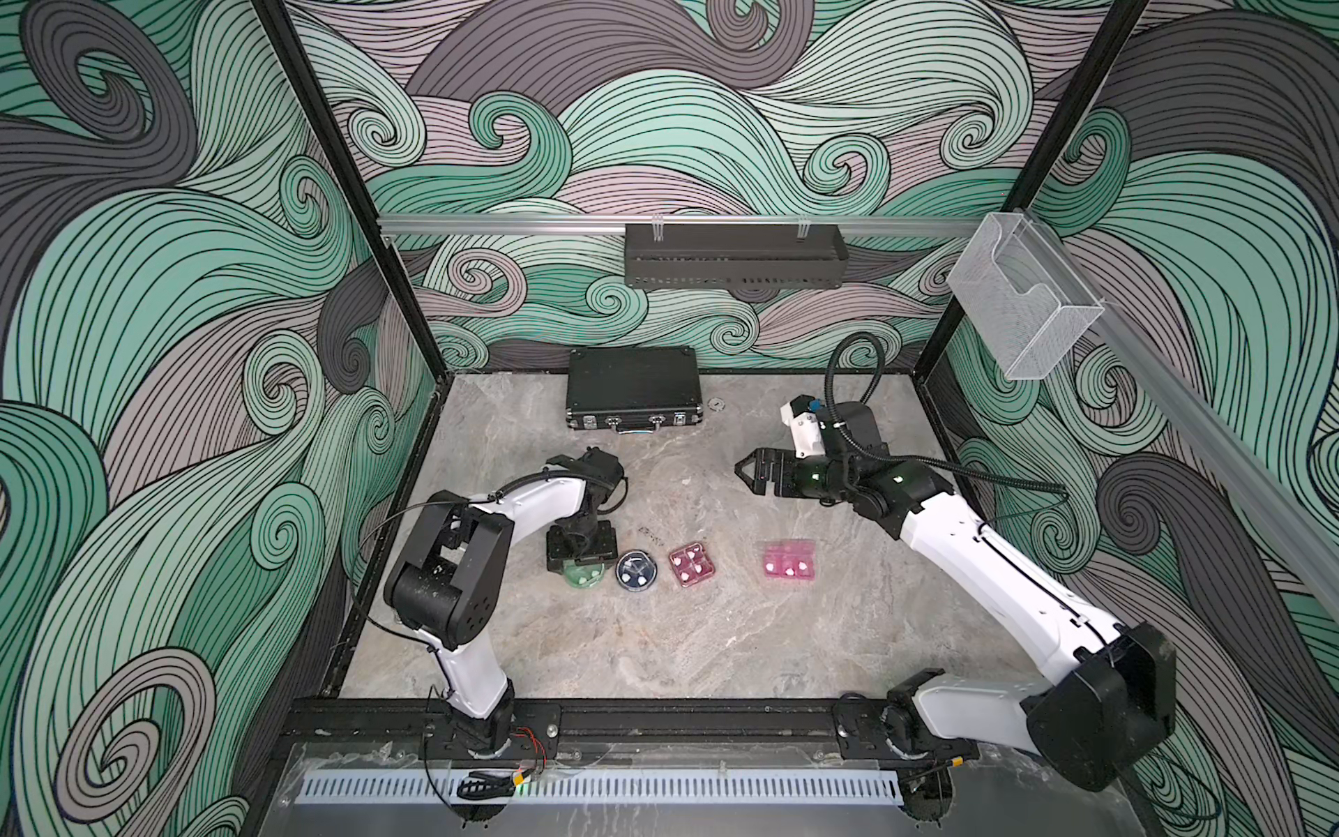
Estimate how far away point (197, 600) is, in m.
0.622
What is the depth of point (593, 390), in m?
1.144
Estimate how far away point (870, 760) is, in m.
0.729
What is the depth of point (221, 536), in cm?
66.0
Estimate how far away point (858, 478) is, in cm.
59.7
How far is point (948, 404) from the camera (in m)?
1.175
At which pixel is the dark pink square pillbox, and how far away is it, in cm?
(691, 563), 91.0 cm
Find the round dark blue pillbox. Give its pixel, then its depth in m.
(635, 570), 0.901 m
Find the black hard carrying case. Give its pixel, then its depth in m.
(643, 391), 1.131 m
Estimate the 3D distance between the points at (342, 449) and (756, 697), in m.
0.816
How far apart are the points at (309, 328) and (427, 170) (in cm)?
34.8
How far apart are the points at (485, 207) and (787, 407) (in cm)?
68.5
